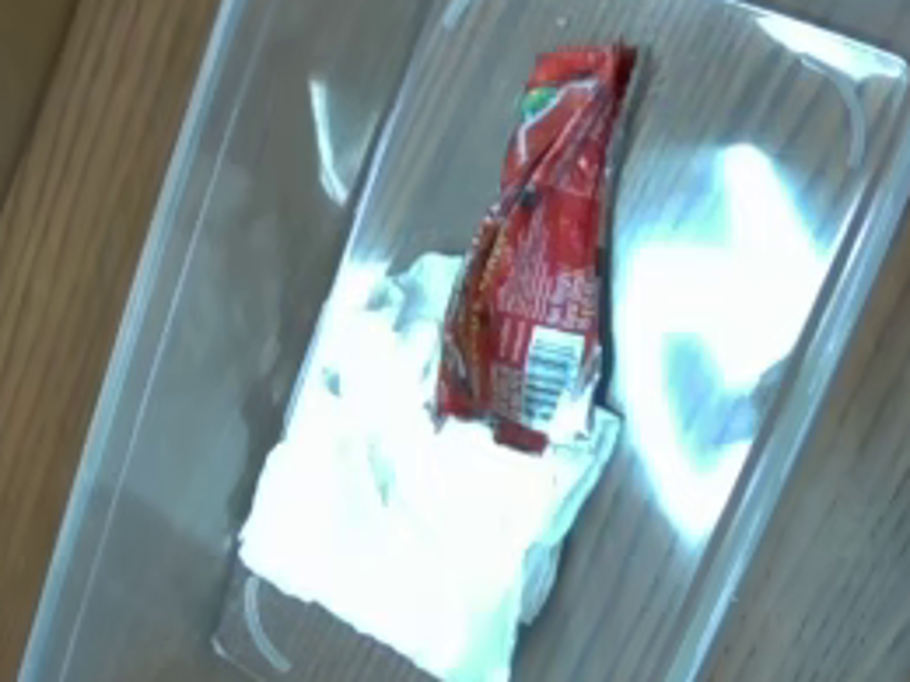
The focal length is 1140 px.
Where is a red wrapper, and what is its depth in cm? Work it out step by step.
Position in the image: (519, 372)
Opposite edges: (509, 443), (566, 49)
Span in the image = √((566 - 509)² + (443 - 49)²) = 398 px
Physical span ≈ 12.9 cm
Distance = focal length · physical span / span in the image = 1140 · 12.9 / 398 = 36.9 cm
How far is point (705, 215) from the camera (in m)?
0.366
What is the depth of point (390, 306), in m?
0.391
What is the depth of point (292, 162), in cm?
37.4
